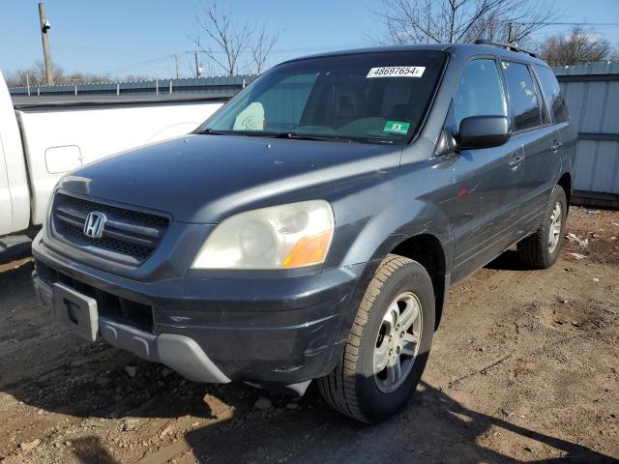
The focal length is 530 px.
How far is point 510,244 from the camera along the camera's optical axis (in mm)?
4129

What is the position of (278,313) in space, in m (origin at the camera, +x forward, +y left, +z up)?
(2.10, 0.12, -0.32)

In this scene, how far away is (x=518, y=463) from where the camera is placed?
8.16 ft

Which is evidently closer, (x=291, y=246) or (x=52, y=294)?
(x=291, y=246)

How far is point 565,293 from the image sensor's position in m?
4.72

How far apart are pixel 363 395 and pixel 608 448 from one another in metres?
1.25

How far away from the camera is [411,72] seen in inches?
128

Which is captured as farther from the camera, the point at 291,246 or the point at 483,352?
the point at 483,352

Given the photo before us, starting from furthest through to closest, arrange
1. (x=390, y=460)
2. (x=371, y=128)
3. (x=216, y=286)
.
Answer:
(x=371, y=128), (x=390, y=460), (x=216, y=286)

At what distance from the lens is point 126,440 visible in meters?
2.65

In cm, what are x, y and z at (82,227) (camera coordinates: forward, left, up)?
(259, 110, 2)

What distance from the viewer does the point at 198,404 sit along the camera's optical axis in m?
2.95

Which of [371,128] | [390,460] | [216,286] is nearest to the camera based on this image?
[216,286]

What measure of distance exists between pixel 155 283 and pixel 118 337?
0.35 metres

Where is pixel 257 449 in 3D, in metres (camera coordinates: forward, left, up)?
(2.58, 0.25, -1.05)

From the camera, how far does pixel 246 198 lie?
7.29 ft

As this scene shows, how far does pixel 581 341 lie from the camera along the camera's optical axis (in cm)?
376

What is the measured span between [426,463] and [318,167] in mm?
1463

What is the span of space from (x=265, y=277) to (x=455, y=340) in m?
2.12

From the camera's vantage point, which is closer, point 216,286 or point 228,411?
point 216,286

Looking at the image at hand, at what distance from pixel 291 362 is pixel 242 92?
246cm

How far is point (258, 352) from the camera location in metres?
2.16

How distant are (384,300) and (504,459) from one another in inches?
37.3
